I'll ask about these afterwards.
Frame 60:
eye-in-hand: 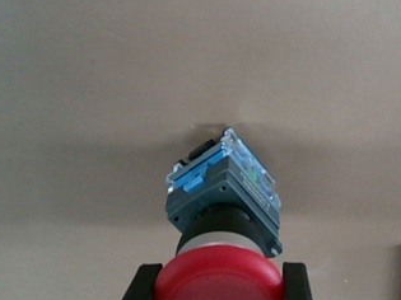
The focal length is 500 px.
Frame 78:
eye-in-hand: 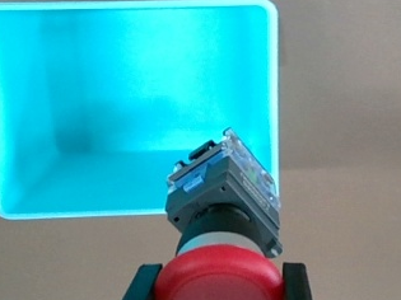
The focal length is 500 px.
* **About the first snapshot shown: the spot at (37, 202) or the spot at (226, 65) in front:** spot at (226, 65)
